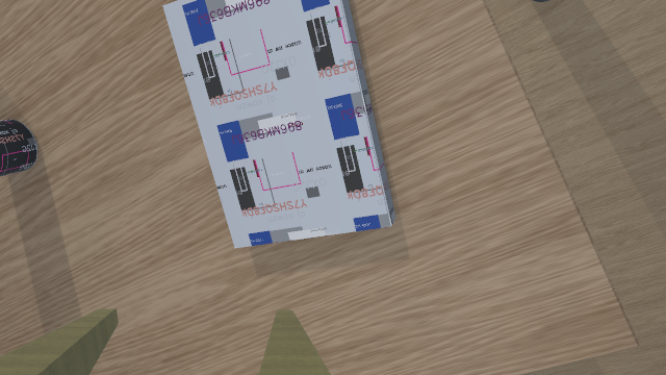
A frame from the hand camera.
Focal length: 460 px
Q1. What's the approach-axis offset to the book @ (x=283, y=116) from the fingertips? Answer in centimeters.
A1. 27.9 cm along the approach axis.

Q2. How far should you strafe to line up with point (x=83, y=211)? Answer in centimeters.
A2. From here, 22.6 cm to the left.

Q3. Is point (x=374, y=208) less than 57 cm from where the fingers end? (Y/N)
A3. Y

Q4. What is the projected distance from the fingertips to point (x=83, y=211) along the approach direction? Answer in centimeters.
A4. 36.2 cm in the pointing direction.

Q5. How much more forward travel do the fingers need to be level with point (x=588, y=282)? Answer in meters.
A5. 0.231 m or so.

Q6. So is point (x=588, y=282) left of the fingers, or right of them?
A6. For point (x=588, y=282), it's right.

